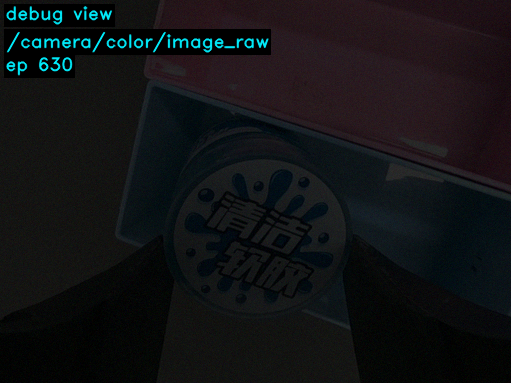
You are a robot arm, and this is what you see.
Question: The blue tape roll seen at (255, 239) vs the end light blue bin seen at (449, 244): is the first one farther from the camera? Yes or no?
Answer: No

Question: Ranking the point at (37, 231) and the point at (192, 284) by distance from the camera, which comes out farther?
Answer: The point at (37, 231)

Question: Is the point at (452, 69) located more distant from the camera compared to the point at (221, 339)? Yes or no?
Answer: No

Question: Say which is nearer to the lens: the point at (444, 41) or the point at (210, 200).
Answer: The point at (210, 200)

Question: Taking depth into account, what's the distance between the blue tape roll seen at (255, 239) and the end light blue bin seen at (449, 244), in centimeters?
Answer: Approximately 14 centimeters

